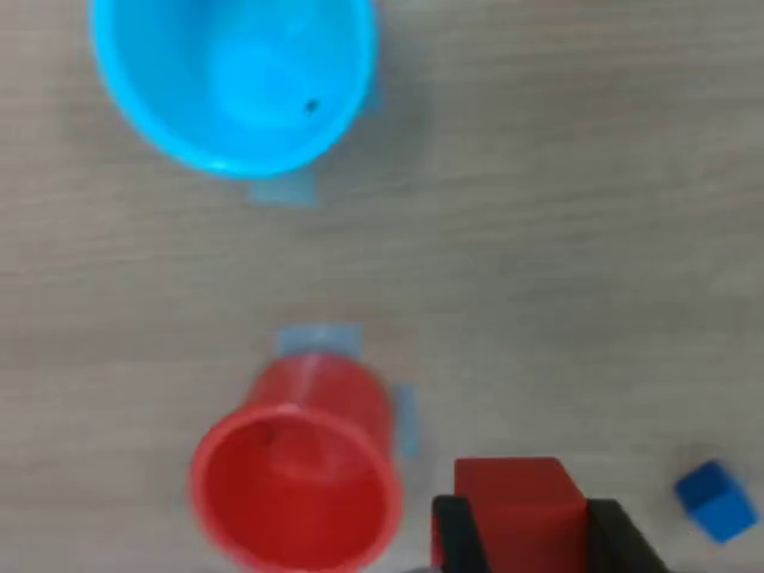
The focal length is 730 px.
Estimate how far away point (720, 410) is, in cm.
36.8
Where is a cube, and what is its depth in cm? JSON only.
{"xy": [712, 498], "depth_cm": 36.2}
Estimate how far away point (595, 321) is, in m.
0.358
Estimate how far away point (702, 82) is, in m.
0.314
